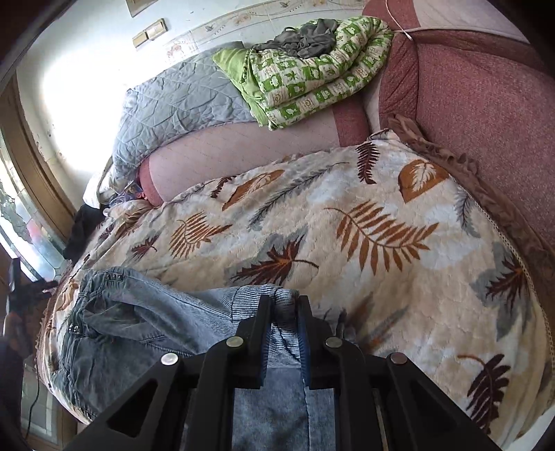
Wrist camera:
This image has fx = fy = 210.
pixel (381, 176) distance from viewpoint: 381 mm
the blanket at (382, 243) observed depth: 278 mm
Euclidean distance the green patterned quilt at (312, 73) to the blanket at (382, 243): 396 mm
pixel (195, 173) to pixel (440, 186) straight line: 651 mm
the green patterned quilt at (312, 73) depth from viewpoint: 358 mm
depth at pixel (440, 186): 304 mm
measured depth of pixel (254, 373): 65 mm
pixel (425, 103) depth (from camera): 390 mm
